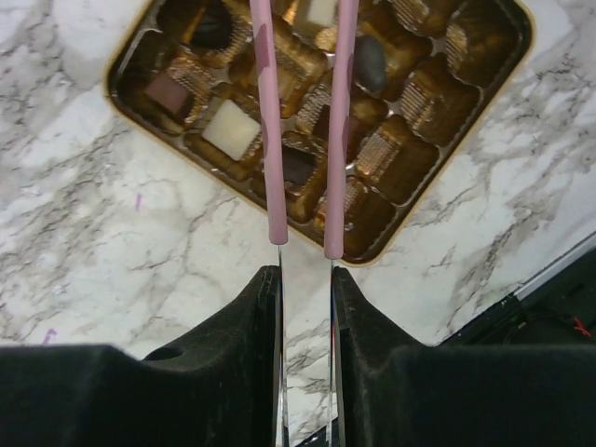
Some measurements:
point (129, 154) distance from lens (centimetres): 27.0
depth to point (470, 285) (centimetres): 31.9
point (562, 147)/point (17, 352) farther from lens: point (562, 147)
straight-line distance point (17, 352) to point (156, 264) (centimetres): 26.4
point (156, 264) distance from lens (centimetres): 28.8
